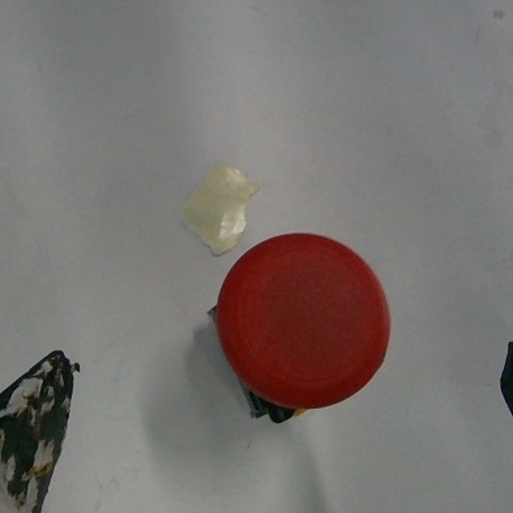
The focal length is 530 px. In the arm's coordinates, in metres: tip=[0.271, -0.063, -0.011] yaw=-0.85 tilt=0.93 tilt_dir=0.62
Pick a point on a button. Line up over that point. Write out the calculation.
Button: pixel (303, 320)
Going straight down, the gripper lands at: (288, 375)
Gap right in the image ≈ 0.003 m
Gap up in the image ≈ 0.011 m
Image right, in the arm's axes = (cos(yaw), sin(yaw)) = (cos(-0.85), sin(-0.85)) = (0.660, -0.751)
Image up, in the arm's axes = (-sin(yaw), cos(yaw)) = (0.751, 0.660)
Move = gap right × image right + gap up × image up = 0.003 × (0.660, -0.751) + 0.011 × (0.751, 0.660) = (0.010, 0.005) m
Goal = tip + move = (0.271, -0.063) + (0.010, 0.005) = (0.281, -0.058) m
Length of the move = √(0.010² + 0.005²) = 0.011 m
Lined up before moving (within 0.02 m)? 0.011 < 0.02, so yes
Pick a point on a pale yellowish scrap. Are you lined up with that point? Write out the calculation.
Pale yellowish scrap: pixel (219, 208)
Going straight down, the gripper lands at: (288, 375)
Gap right in the image ≈ -0.009 m
Gap up in the image ≈ 0.070 m
Image right, in the arm's axes = (cos(yaw), sin(yaw)) = (cos(-0.85), sin(-0.85)) = (0.660, -0.751)
Image up, in the arm's axes = (-sin(yaw), cos(yaw)) = (0.751, 0.660)
Move = gap right × image right + gap up × image up = -0.009 × (0.660, -0.751) + 0.070 × (0.751, 0.660) = (0.047, 0.053) m
Goal = tip + move = (0.271, -0.063) + (0.047, 0.053) = (0.318, -0.010) m
Length of the move = √(0.047² + 0.053²) = 0.071 m
Lined up (within 0.02 m)? 0.071 ≥ 0.02, so no
